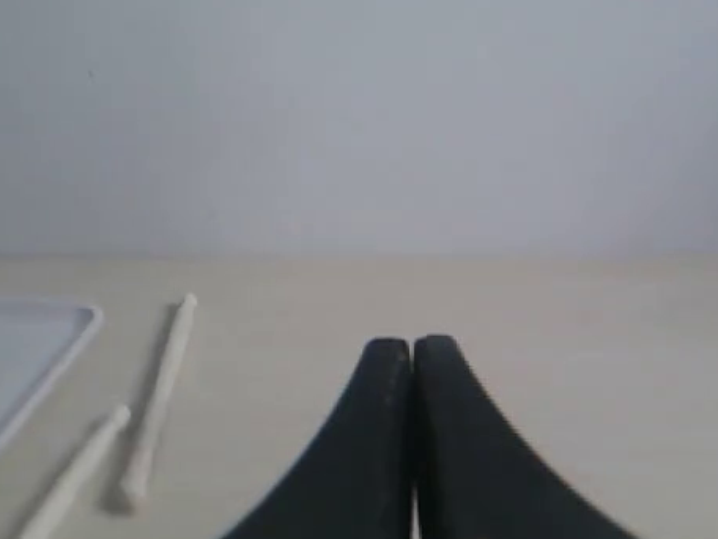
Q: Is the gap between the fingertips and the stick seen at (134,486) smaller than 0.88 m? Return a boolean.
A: true
